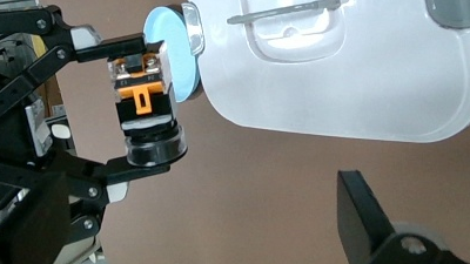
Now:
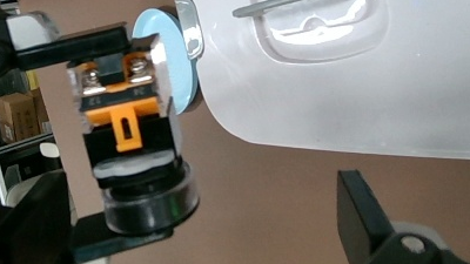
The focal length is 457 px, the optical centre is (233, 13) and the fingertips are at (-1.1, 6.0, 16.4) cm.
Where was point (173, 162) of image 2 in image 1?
[170, 122]
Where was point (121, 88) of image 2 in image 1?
[140, 75]
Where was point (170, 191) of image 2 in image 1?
[168, 141]
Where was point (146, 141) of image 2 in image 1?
[154, 108]
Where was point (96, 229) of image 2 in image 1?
[121, 165]
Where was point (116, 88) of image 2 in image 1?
[137, 75]
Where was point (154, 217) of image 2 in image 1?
[158, 156]
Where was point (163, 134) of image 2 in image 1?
[165, 104]
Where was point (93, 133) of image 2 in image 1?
[122, 102]
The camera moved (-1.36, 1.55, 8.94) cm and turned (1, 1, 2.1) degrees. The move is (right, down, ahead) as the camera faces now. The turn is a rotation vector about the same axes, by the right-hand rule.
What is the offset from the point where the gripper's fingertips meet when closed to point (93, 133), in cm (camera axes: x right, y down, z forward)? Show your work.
Match in image 1: (122, 102)
Lens distortion: small
With the camera's turn undone = (122, 102) rotated by (-1, -1, -2.1) degrees = (117, 115)
Disparity in x = 117 - 93 = 24 px
Pixels from centre = 117 - 233 = -116 px
Depth = (focal length * move right - pixels from centre * move ahead) / disparity = (457 * (-1.36) - (-116) * 8.94) / 24 = (-621.52 - (-1037.04)) / 24 = 415.52 / 24 = 17.3 cm
Right of the camera = (x - centre x) * depth / focal length = (93 - 233) * 17.3 / 457 = -5.3 cm
Down from the camera = (y - centre y) * depth / focal length = (133 - 13) * 17.3 / 457 = 4.5 cm
From the fingertips = (right, down, depth) - fingertips = (-5.3, 4.5, 17.3) - (-1.1, 6.0, 16.4) = (-4.2, -1.5, 0.9) cm
Would closing now pinch that exact spot? maybe
